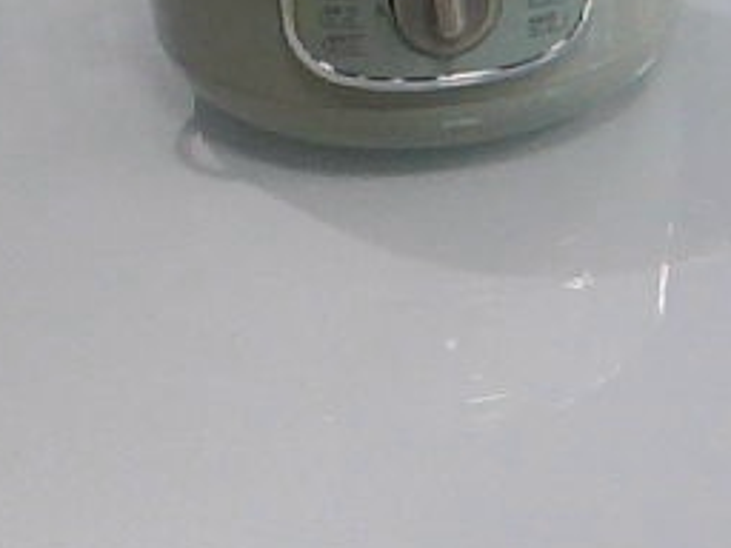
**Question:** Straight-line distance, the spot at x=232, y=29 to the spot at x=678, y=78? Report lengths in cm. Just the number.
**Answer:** 21.7

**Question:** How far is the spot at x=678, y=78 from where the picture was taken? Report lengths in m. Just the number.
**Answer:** 0.661

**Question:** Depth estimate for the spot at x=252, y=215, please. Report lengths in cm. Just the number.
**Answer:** 59.2

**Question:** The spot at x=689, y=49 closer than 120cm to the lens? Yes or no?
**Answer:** Yes

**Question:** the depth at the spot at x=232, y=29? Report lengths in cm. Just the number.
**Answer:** 58.2

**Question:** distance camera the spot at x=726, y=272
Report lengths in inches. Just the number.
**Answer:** 20.6

